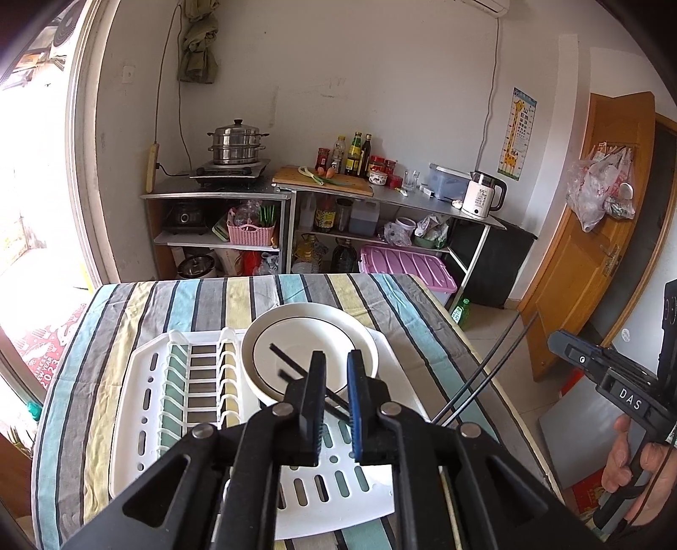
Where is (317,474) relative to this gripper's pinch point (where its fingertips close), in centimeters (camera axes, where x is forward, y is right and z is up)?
(10.0, -1.9, -16.3)

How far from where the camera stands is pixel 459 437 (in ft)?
0.204

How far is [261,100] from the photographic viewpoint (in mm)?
1124

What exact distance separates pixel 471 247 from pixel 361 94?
1.099m

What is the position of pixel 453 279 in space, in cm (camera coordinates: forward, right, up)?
(151.1, 74.6, 7.6)

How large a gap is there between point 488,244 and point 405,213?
24.38 inches

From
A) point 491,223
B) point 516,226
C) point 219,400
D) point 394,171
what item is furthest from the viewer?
point 516,226

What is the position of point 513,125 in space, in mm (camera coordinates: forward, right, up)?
(1189, 1227, 1134)

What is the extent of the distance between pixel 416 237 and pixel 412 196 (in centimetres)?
35.1

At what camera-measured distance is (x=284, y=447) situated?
0.067 metres

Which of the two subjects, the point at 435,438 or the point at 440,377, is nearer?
the point at 435,438

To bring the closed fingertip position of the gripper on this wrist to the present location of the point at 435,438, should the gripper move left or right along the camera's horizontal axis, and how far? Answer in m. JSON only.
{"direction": "right", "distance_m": 0.032}

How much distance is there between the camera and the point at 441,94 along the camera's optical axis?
112.1cm

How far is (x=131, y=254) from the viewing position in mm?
934

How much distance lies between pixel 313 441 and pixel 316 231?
1.435 m

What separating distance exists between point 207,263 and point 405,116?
1412 millimetres

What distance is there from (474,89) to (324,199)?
4.047 feet

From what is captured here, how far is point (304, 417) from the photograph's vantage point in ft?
0.254

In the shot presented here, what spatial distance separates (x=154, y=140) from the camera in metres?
0.853

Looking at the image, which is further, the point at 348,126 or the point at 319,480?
the point at 348,126

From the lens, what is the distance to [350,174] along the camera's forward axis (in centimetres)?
137.8

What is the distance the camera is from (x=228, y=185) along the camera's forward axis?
1.010 m

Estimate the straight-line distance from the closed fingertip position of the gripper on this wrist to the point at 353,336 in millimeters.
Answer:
185

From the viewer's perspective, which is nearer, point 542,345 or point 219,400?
point 219,400

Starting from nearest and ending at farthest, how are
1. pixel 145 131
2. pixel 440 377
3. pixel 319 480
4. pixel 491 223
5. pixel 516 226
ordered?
1. pixel 319 480
2. pixel 440 377
3. pixel 145 131
4. pixel 491 223
5. pixel 516 226

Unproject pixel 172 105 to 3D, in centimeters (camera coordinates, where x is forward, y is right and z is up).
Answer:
(88.6, -83.5, 95.6)

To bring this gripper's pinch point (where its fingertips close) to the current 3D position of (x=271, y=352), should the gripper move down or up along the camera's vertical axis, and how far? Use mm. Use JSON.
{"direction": "down", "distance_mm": 35}
